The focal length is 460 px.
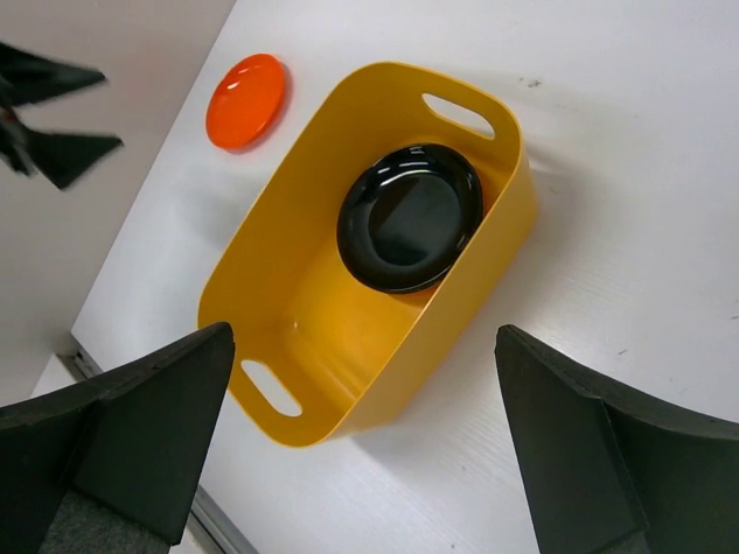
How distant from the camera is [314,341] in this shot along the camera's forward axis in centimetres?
49.9

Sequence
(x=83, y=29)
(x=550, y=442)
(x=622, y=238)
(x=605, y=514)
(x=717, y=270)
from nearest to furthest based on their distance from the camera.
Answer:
(x=605, y=514) → (x=550, y=442) → (x=717, y=270) → (x=622, y=238) → (x=83, y=29)

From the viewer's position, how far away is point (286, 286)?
0.501 m

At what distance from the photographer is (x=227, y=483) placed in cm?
51.8

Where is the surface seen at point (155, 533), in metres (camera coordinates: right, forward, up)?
(-0.047, 0.101, -0.057)

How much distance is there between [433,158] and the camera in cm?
43.6

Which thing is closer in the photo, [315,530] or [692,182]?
[692,182]

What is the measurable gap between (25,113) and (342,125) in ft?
1.610

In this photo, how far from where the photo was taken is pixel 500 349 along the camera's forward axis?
0.470 ft

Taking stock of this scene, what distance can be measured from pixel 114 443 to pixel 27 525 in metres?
0.019

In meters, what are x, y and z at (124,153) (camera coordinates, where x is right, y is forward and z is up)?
(-0.393, 0.737, 0.198)

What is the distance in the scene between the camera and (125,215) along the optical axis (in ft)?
2.536

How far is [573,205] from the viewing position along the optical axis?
0.394 meters

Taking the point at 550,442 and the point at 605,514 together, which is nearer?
the point at 605,514

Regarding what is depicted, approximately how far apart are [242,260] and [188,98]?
463 mm

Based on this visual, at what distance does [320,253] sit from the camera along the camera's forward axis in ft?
1.642

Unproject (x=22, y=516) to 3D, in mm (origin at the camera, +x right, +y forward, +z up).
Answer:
(-49, 66, -34)

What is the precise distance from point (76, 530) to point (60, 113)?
75.4 centimetres

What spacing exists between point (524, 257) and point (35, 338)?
766mm

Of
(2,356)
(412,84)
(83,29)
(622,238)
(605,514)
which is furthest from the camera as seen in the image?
(2,356)

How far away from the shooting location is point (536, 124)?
1.415ft

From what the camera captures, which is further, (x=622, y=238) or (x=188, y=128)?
(x=188, y=128)

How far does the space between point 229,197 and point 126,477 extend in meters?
0.593
